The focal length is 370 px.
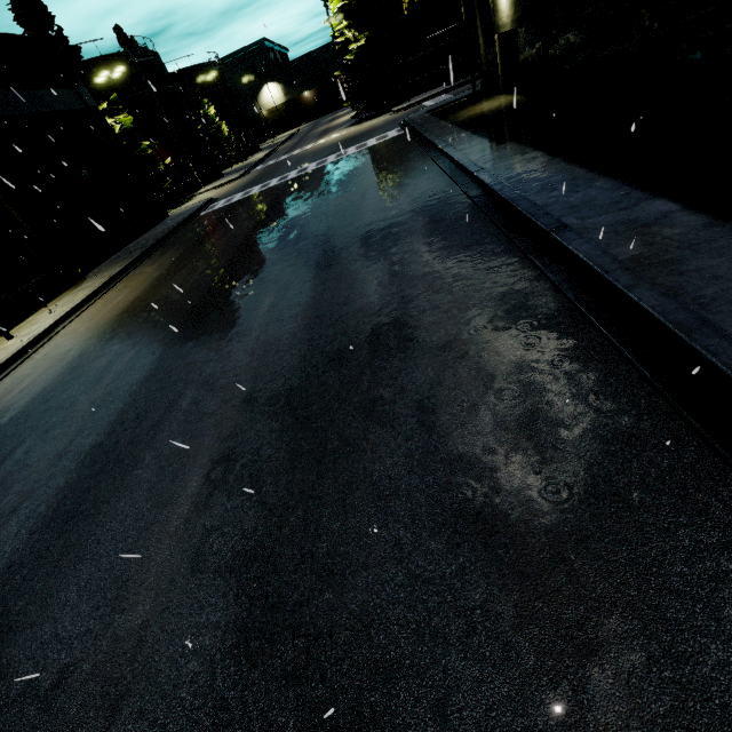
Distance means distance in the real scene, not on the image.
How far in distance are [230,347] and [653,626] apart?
7191 millimetres

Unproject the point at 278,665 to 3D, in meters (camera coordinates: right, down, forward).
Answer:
(-0.68, 2.32, 2.84)

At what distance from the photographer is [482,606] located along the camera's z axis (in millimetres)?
2680

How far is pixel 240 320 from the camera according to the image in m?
8.34

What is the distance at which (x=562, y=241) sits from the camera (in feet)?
18.5

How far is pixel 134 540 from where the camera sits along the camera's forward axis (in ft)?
14.2

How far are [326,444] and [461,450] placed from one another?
163 cm

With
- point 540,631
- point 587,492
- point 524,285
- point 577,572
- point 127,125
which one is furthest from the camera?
point 127,125

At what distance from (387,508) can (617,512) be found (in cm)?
189

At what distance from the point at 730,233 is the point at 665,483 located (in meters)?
3.66

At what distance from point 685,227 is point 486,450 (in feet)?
14.0

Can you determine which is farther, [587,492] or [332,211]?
[332,211]

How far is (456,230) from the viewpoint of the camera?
8.09 metres

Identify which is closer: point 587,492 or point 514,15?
point 587,492

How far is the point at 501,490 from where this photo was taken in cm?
329

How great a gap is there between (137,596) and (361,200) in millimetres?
12498

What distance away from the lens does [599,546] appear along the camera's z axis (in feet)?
8.92

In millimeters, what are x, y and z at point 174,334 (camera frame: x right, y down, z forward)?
(-4768, -783, 9109)

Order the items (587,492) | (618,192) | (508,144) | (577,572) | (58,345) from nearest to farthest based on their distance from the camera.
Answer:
(577,572), (587,492), (618,192), (508,144), (58,345)

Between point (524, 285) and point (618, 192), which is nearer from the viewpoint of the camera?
point (524, 285)

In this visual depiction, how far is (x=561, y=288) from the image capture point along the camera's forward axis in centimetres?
513

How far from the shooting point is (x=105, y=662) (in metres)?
3.32

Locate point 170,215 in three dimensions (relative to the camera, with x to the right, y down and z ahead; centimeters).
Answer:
(-1513, -1167, 2839)
